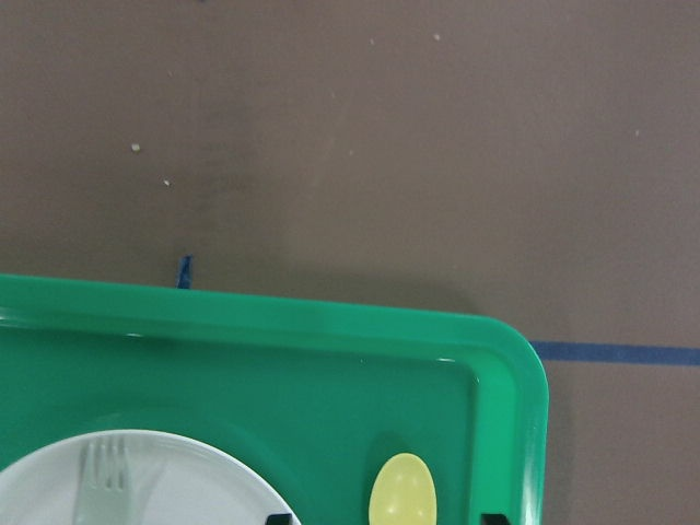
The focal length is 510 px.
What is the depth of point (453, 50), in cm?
27.2
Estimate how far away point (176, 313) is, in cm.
22.4
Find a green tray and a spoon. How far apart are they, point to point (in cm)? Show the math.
Green tray: at (312, 391), depth ~ 25.6 cm
Spoon: at (401, 500), depth ~ 25.1 cm
Gap in the image plane ~ 6.9 cm
Depth gap = 25.6 - 25.1 = 0.5 cm
Total distance = sqrt(gap in the image plane**2 + depth gap**2) = sqrt(6.9**2 + 0.5**2) = 6.9 cm
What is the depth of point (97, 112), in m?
0.258
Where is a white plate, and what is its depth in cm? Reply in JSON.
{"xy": [202, 487], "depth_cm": 24.5}
